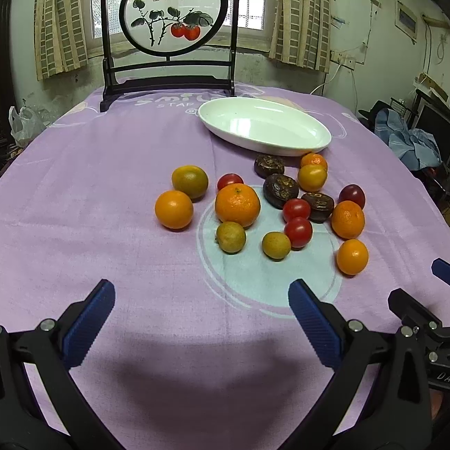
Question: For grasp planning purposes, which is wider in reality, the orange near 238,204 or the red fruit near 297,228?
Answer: the orange

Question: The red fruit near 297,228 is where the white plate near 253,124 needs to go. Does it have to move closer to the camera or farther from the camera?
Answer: closer

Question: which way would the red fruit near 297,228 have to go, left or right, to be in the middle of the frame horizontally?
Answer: left

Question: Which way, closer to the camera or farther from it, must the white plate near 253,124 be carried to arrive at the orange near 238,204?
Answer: closer

